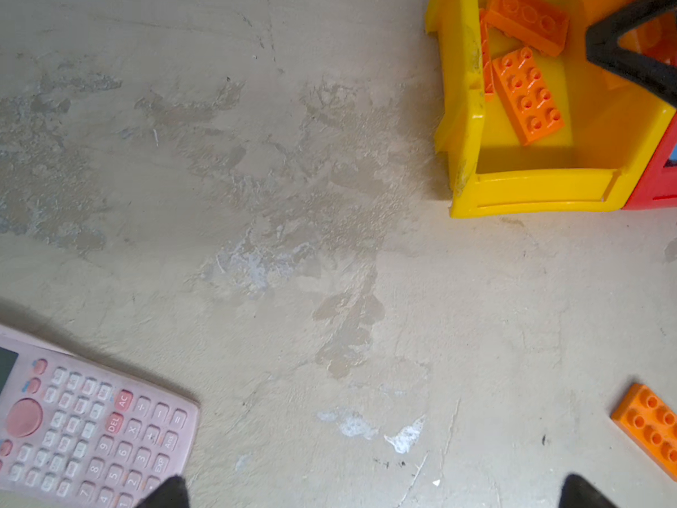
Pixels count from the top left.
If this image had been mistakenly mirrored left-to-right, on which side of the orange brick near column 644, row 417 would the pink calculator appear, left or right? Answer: right
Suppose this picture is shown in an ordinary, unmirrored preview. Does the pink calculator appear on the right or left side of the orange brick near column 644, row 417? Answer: left
